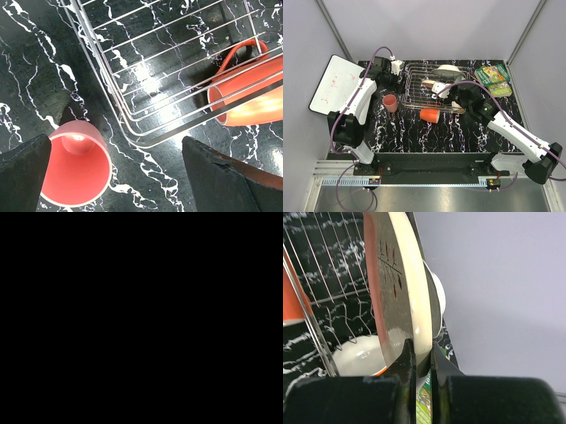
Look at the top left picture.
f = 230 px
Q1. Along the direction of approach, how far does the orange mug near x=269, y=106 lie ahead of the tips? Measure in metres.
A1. Approx. 0.093 metres.

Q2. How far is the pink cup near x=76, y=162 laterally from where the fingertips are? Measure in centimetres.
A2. Something like 5.6 centimetres to the left.

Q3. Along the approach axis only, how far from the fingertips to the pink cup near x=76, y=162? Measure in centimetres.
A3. Estimated 5.8 centimetres.

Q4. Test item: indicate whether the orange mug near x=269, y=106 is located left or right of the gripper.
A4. Confirmed: right.

